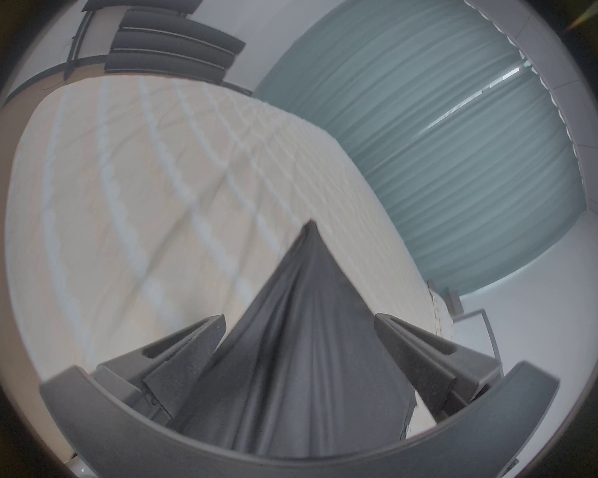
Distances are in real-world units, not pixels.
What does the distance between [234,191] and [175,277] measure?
0.457 ft

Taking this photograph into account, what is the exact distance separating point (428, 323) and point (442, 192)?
106.4 cm

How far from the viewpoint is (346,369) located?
0.649ft

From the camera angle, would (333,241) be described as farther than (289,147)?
No

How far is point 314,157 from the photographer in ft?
1.683

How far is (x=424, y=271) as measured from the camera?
1.372 meters

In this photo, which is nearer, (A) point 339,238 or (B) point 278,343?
(B) point 278,343

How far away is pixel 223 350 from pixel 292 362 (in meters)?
0.080

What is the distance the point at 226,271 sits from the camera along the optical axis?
16.1 centimetres

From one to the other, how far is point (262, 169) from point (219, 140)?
0.309 feet

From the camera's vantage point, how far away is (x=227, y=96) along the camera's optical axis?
1.030ft

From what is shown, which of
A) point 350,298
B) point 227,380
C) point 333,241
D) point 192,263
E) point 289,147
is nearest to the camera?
point 227,380

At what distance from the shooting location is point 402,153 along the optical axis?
1.113 meters

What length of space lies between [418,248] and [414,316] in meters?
1.047

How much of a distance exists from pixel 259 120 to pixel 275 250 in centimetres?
38.2

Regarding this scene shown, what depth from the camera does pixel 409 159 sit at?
3.624 ft

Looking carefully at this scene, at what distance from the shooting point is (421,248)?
131.3cm

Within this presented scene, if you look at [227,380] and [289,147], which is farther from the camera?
[289,147]

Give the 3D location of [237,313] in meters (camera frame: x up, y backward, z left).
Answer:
(-0.074, -0.149, 0.060)

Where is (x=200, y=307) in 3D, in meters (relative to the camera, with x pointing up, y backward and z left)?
(-0.062, -0.128, 0.089)

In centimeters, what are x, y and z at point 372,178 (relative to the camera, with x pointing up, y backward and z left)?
(54.6, -131.6, -67.2)

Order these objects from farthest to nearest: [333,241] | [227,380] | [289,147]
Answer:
[289,147], [333,241], [227,380]

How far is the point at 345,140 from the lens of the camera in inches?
51.08
